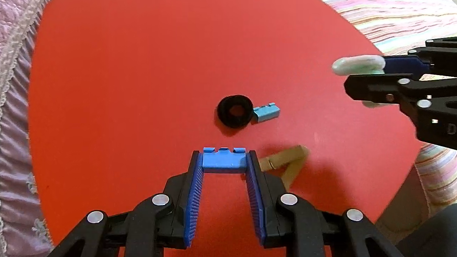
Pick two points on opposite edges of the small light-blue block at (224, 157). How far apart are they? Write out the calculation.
Real size ≈ 1.5 cm
Edges: (224, 147), (224, 172)
Size in the image = 172 − 147 = 25 px
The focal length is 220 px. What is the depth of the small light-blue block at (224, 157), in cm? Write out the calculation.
Distance = focal length × real size ÷ size in the image = 220 × 1.5 ÷ 25 = 13.2 cm
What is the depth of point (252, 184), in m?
0.09
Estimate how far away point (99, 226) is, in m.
0.06
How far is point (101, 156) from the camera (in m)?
0.20
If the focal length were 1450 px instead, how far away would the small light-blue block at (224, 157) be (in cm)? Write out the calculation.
Distance = focal length × real size ÷ size in the image = 1450 × 1.5 ÷ 25 = 87.0 cm
